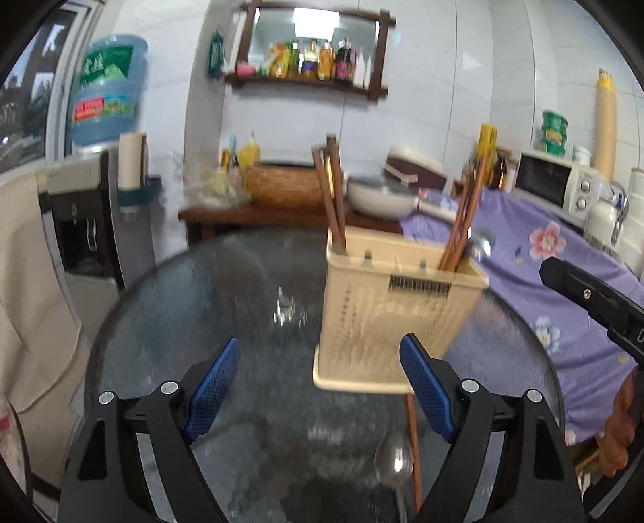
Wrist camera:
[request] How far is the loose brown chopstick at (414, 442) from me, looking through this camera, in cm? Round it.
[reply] 19
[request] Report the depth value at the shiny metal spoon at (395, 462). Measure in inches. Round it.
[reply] 7
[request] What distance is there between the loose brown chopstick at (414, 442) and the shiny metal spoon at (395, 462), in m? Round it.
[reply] 0.03
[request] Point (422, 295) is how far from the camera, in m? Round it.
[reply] 0.18
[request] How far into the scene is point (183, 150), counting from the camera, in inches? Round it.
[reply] 27
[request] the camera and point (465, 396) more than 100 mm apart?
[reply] No.
